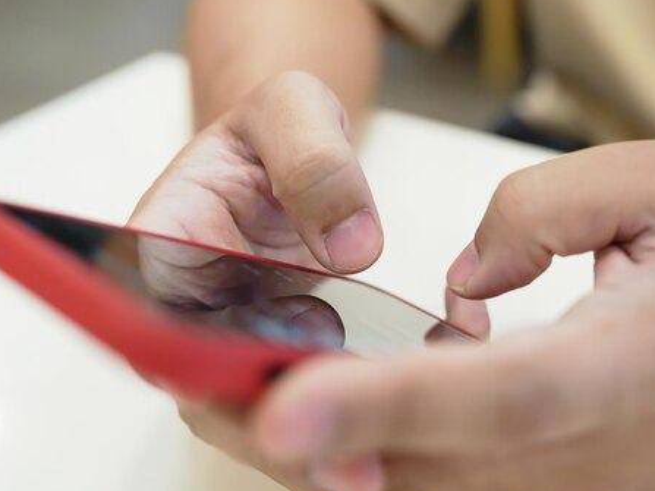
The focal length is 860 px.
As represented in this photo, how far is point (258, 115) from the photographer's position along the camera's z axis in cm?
33

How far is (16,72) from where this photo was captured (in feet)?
5.49

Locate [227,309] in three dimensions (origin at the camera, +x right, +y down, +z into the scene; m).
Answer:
(-0.03, 0.02, 0.24)

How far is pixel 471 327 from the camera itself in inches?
13.3

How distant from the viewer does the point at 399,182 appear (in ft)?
1.50

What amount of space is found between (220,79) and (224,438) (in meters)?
0.27

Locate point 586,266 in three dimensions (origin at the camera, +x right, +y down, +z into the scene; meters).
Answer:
(0.12, 0.01, 0.39)

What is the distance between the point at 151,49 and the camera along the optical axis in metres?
1.76

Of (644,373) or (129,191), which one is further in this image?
(129,191)

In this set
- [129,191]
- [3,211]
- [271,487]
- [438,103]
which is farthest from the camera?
[438,103]

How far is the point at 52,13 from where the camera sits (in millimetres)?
1915

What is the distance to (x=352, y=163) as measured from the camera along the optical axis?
296 millimetres

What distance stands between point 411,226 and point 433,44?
280 millimetres

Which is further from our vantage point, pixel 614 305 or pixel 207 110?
pixel 207 110

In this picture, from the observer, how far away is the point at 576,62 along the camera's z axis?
21.9 inches

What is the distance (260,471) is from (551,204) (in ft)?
0.43

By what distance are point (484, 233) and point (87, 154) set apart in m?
0.30

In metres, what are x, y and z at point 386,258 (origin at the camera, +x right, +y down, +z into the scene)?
(0.03, 0.01, 0.40)

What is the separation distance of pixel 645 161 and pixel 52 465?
231 mm

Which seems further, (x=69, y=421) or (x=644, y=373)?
(x=69, y=421)

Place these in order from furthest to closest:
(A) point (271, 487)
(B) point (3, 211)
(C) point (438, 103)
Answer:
(C) point (438, 103) > (A) point (271, 487) > (B) point (3, 211)

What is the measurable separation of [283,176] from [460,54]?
1426mm

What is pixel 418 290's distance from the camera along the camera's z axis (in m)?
0.39
